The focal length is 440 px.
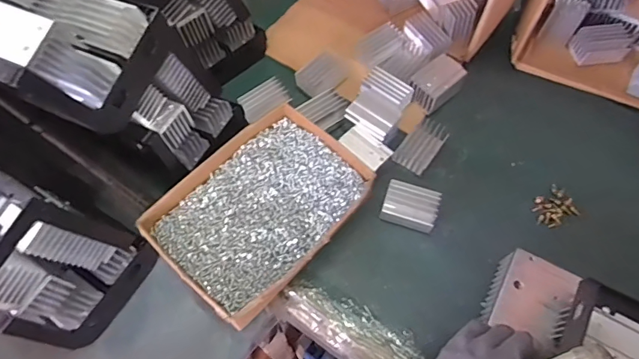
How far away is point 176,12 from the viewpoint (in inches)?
18.53

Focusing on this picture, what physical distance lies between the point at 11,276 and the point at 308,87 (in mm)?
355

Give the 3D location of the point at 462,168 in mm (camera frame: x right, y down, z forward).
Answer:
(164, -12, 505)

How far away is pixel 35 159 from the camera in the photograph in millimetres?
473

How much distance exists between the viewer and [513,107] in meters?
0.54

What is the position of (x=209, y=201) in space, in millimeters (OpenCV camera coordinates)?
(-115, 23, 461)

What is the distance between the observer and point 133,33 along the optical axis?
36.5cm

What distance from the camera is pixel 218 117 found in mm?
489

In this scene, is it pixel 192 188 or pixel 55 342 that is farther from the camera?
pixel 192 188

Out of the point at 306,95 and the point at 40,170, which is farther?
the point at 306,95

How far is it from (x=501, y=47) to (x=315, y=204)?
0.33 metres

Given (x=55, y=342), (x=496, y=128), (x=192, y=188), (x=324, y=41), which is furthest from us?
(x=324, y=41)

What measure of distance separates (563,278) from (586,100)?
25.6cm

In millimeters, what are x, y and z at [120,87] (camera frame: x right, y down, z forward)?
(-168, -77, 370)

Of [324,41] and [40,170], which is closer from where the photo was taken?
[40,170]

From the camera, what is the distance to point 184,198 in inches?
18.16

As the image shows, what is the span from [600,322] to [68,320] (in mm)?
454

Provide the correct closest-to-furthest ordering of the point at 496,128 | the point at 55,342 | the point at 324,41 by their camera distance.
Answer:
the point at 55,342 < the point at 496,128 < the point at 324,41

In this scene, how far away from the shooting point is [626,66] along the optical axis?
55.8cm

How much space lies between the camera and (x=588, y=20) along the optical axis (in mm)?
560

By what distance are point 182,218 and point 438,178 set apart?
28.4cm

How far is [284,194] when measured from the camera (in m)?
0.48

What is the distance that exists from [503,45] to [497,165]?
0.563 feet
